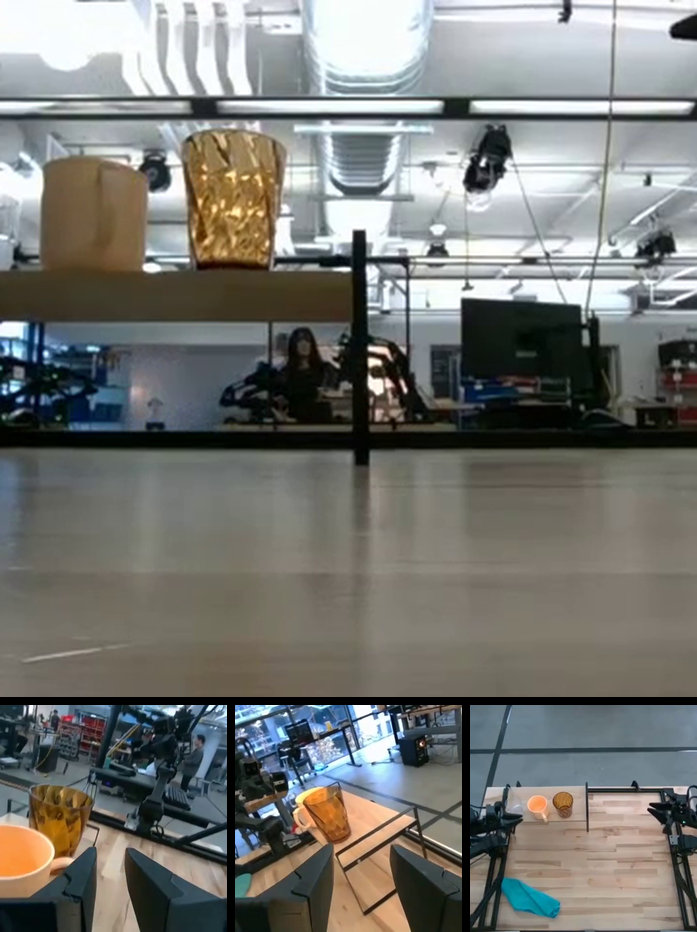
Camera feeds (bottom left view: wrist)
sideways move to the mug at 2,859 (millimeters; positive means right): -105
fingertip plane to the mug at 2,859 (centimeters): 9.2
